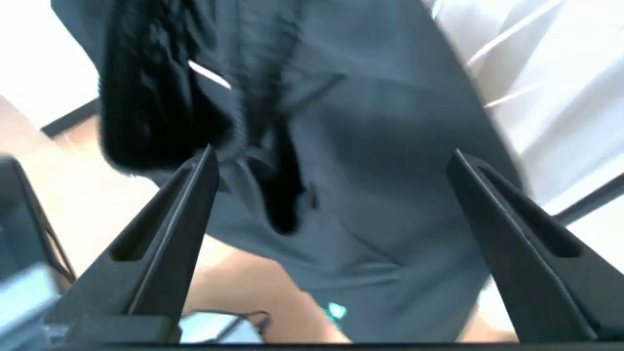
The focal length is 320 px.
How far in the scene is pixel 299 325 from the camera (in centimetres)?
116.7

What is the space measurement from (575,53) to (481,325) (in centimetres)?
100.8

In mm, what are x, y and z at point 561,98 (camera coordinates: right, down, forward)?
(452, -142, 561)

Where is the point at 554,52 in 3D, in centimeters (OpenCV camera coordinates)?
(38.9, -20.0, 49.6)

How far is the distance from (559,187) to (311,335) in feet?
2.979

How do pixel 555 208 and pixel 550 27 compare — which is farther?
pixel 555 208

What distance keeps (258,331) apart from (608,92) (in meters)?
0.986

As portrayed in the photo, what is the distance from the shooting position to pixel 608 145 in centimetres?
50.5

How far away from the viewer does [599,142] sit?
0.522 m

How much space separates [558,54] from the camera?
0.497 metres

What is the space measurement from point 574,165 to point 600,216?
0.179 meters

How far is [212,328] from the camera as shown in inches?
35.76

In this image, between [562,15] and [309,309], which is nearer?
[562,15]

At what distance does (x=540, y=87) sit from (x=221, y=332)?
3.178ft

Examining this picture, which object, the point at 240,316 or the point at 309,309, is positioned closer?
the point at 240,316

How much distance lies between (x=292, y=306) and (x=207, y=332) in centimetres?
38.1

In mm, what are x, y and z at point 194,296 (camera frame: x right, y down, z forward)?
(-445, 459, 1204)

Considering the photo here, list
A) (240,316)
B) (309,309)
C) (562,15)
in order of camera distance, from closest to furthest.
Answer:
(562,15)
(240,316)
(309,309)

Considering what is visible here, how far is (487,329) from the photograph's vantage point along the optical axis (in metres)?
1.141

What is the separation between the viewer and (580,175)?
1.843 feet

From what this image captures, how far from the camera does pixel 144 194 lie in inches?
53.33

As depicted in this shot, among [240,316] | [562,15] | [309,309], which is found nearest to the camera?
[562,15]

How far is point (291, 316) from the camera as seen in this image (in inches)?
46.57
